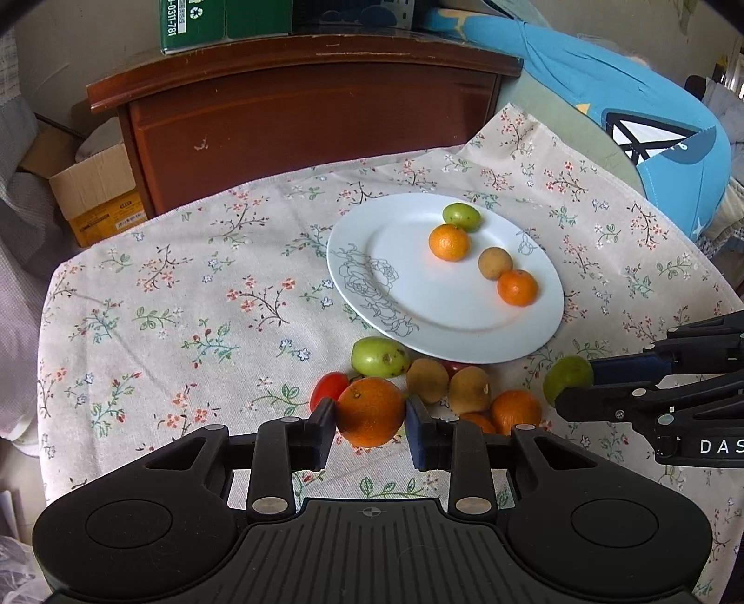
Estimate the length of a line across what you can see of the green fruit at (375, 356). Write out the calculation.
Real size ≈ 3.7 cm
Edge pixels: (351, 354), (410, 359)
Size in pixels = √((410 - 351)² + (359 - 354)²) = 59 px
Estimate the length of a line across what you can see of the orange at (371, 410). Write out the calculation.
Real size ≈ 3.1 cm
Edge pixels: (371, 377), (371, 448)
Size in pixels = 448 - 377 = 71 px
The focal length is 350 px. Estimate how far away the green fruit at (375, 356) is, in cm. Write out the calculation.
Depth = focal length · real size / size in pixels = 350 · 3.7 / 59 = 21.9 cm
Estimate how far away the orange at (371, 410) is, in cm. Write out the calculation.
Depth = focal length · real size / size in pixels = 350 · 3.1 / 71 = 15.3 cm
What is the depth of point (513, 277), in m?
0.259
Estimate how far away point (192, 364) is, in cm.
21.6
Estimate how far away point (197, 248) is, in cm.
28.2
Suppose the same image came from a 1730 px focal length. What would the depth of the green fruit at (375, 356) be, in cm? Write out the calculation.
Depth = focal length · real size / size in pixels = 1730 · 3.7 / 59 = 108.5 cm
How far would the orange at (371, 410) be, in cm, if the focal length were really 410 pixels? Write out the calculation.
Depth = focal length · real size / size in pixels = 410 · 3.1 / 71 = 17.9 cm
